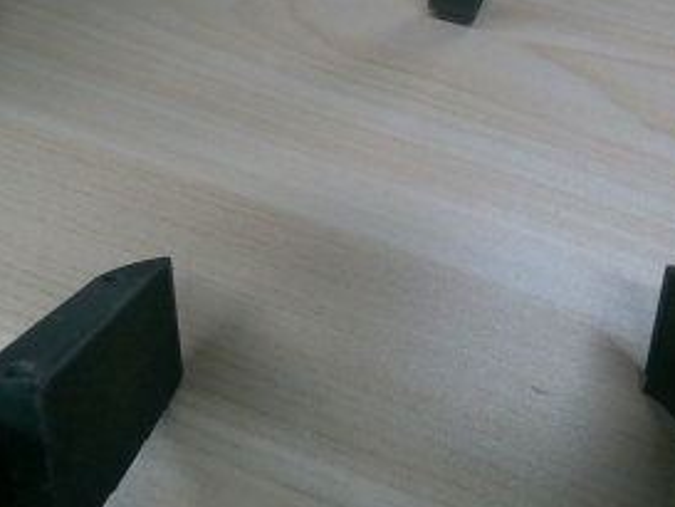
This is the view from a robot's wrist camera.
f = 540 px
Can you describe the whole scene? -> A pale surface with a wood grain fills the view, with soft shadows across it. Dark gripper fingers reach in from the left and right edges, and a small part of another dark object shows at the top. Nothing lies between the fingers apart from a tiny dark mark on the surface.
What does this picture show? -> It shows two dark gripper fingers over a mostly bare, light wood-grain surface, with a small dark object partly visible at the top edge.
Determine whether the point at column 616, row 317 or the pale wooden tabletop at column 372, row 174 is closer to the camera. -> point at column 616, row 317
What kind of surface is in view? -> A pale wood-grain surface
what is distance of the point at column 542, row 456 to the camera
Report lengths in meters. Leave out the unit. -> 0.119
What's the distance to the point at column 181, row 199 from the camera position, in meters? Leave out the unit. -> 0.151
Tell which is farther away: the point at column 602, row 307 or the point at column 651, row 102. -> point at column 651, row 102
